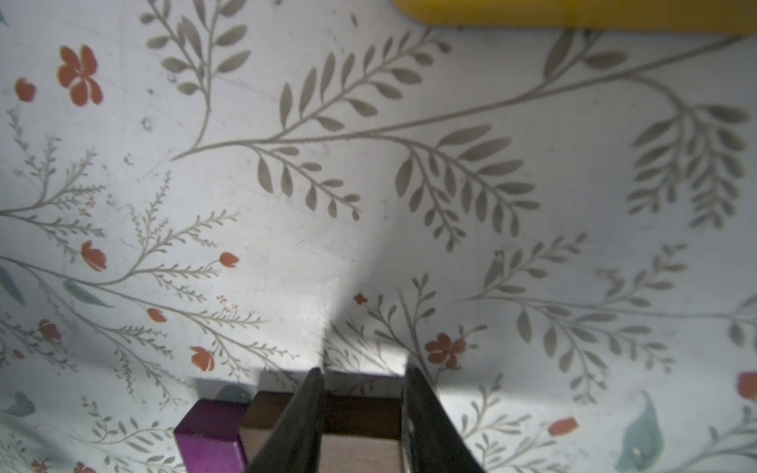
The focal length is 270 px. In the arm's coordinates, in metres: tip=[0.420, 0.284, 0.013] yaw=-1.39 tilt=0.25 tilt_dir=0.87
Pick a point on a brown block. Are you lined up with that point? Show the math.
Brown block: pixel (360, 413)
Spot straight below the gripper: (370, 377)
Gap right in the image ≈ -0.003 m
Gap up in the image ≈ -0.010 m
Image right, in the arm's axes = (cos(yaw), sin(yaw)) = (cos(-1.39), sin(-1.39)) = (0.180, -0.984)
Image up, in the arm's axes = (-sin(yaw), cos(yaw)) = (0.984, 0.180)
Move = gap right · image right + gap up · image up = -0.003 · (0.180, -0.984) + (-0.010) · (0.984, 0.180) = (-0.010, 0.001) m
Target = tip + move = (0.420, 0.284) + (-0.010, 0.001) = (0.410, 0.285) m
Length of the move = √((-0.010)² + 0.001²) = 0.010 m
Lined up (within 0.02 m)? 0.010 < 0.02, so yes
